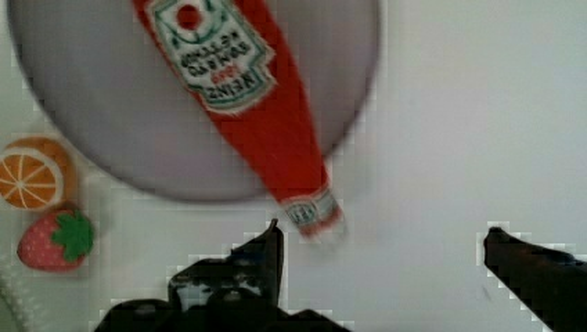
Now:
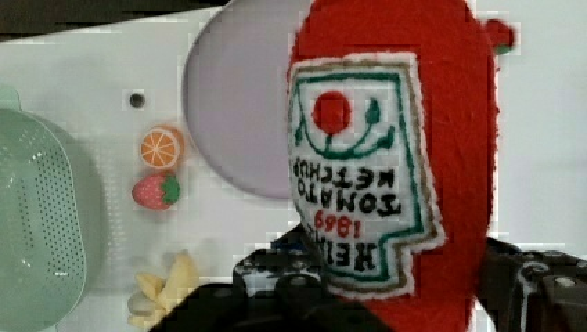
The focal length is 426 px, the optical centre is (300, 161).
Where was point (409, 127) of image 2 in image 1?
moved
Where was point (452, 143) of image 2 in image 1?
moved
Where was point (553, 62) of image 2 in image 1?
out of view
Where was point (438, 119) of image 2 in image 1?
moved
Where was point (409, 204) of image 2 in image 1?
moved
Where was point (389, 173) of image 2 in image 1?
moved
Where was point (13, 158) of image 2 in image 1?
out of view
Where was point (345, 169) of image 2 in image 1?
moved
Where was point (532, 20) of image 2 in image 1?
out of view
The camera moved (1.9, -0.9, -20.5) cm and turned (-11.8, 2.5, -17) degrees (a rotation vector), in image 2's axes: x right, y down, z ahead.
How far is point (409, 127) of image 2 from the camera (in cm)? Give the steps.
Same point in image 1: it moved, so can't triangulate
Estimated depth: about 11.9 cm
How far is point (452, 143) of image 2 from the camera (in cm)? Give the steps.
Same point in image 1: it moved, so can't triangulate
Estimated depth: about 12.2 cm
